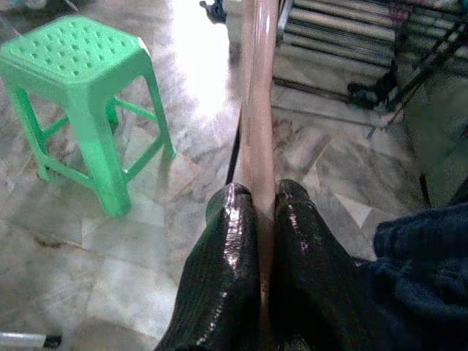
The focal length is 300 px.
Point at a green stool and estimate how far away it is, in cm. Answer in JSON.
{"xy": [75, 61], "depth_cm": 63.5}
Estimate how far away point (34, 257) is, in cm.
79.1
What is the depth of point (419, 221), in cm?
29.0
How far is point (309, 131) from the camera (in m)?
1.220
